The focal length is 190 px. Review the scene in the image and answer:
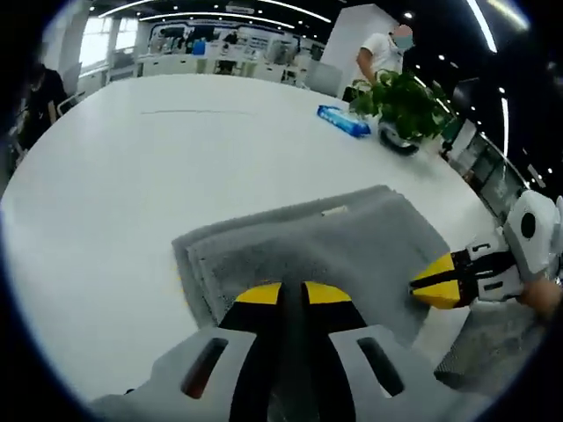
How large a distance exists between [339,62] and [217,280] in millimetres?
3973

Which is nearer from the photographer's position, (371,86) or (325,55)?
(371,86)

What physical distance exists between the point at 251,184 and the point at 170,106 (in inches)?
12.41

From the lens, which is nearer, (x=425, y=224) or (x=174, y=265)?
(x=174, y=265)

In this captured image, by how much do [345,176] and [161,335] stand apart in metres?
0.325

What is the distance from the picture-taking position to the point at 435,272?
0.411 ft

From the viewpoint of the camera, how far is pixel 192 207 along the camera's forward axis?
6.74 inches

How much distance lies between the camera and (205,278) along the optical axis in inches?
4.59

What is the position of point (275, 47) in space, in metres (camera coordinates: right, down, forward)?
(-0.225, -2.805, 2.439)

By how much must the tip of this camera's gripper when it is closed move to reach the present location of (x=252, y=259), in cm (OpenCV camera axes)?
(-2.5, -0.8, 1.3)

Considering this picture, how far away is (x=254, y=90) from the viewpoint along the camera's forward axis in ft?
1.901

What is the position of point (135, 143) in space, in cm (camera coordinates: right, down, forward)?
(-23.8, -9.5, 20.7)

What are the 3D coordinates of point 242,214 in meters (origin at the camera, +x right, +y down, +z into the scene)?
(-0.047, 0.010, 0.186)

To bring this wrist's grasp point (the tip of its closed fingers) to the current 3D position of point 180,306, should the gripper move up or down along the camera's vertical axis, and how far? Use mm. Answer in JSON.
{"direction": "down", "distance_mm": 25}

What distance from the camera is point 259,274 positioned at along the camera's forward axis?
0.130 meters

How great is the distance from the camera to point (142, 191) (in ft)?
0.526

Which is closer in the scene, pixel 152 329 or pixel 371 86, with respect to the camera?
pixel 152 329

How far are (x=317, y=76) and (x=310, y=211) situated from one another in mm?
2376

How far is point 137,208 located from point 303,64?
3.379 meters

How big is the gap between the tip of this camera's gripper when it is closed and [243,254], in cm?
3.7

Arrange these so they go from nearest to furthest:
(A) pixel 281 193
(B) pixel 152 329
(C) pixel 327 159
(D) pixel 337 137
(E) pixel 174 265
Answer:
(B) pixel 152 329
(E) pixel 174 265
(A) pixel 281 193
(C) pixel 327 159
(D) pixel 337 137

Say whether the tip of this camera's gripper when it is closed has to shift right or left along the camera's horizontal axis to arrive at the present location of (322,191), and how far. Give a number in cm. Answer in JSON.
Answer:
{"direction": "right", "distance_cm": 4.9}

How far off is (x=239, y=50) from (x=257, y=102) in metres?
2.941

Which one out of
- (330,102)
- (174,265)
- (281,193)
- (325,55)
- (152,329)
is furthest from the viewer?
(325,55)

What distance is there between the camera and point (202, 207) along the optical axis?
175mm

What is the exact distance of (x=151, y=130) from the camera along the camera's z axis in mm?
241

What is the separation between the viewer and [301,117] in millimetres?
471
